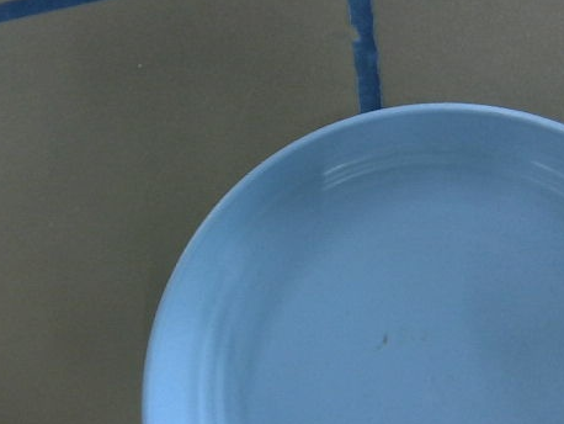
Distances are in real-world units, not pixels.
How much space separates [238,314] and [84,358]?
75mm

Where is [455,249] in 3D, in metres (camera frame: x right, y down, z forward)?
(0.063, 0.014, 0.208)

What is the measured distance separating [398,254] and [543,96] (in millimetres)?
80

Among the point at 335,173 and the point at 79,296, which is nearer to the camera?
the point at 335,173

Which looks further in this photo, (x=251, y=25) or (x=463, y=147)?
(x=251, y=25)

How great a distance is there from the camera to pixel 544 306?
19.9cm

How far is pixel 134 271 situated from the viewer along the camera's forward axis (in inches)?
9.55

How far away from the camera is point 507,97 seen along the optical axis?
21.4 centimetres

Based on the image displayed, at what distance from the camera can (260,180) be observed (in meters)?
0.205

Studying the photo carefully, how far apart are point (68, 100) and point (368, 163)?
143mm

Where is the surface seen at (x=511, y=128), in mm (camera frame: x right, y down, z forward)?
(77, -28, 190)

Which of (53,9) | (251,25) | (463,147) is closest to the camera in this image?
(463,147)

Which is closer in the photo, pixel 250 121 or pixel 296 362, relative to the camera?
pixel 296 362

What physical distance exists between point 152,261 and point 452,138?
0.131m

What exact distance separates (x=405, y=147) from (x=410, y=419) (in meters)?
0.098

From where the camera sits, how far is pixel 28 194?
0.260 m

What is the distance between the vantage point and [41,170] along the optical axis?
0.260m

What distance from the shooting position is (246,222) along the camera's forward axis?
212mm

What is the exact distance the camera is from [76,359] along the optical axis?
0.245 metres

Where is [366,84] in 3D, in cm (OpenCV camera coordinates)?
(3.4, -5.1, 22.8)

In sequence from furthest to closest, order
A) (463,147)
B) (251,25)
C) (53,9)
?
(53,9) > (251,25) > (463,147)

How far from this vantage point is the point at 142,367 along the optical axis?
23.7cm

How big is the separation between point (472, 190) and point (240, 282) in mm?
93
